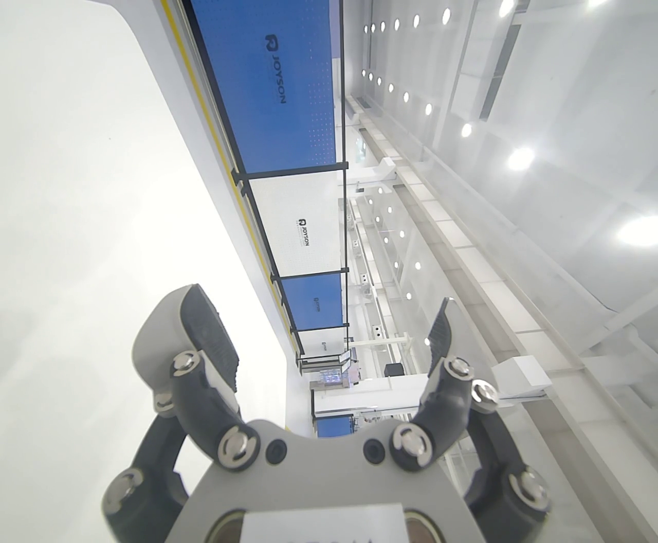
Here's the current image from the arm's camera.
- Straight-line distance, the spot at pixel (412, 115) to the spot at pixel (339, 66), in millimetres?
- That's roughly 5413 mm.
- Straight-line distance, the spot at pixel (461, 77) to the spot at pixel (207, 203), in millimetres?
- That's roughly 6167 mm.
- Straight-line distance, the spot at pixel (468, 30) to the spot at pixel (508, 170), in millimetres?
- That's roughly 2779 mm.
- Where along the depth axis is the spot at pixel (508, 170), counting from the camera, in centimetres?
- The camera is 372.3 cm from the spot at pixel (508, 170).
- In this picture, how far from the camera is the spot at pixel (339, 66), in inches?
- 67.0 in, roughly.
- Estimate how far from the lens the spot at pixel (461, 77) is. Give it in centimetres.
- The spot at pixel (461, 77) sits about 435.1 cm away.
